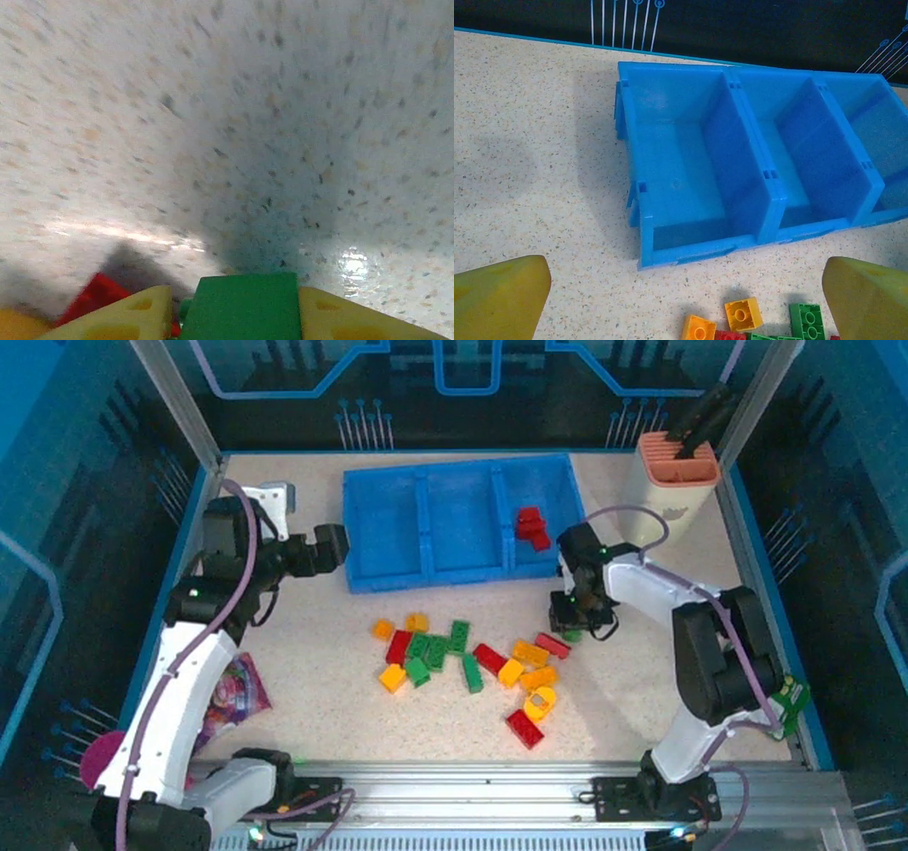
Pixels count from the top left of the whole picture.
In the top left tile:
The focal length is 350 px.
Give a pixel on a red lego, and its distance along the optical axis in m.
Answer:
(98, 294), 0.114 m

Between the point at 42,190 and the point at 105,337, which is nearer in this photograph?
the point at 105,337

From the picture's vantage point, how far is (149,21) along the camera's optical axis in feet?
0.314

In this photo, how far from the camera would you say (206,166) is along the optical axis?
106 mm

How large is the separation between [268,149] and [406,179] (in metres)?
0.041

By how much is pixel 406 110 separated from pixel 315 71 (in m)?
0.027

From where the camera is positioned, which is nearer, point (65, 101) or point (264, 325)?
point (264, 325)

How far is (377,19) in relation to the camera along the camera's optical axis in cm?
8.9

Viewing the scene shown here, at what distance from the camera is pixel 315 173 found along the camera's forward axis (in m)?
0.103

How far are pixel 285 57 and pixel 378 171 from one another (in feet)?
0.139

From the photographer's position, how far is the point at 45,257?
0.406 feet

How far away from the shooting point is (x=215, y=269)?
117 mm

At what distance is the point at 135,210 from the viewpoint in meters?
0.114

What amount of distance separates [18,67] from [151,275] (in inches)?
3.05

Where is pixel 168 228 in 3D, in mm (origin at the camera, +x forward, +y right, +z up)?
(114, -19, -19)

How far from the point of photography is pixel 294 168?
103 millimetres

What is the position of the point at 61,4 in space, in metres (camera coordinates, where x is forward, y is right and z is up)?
(0.097, -0.045, 0.046)

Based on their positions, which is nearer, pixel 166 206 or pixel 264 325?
pixel 264 325
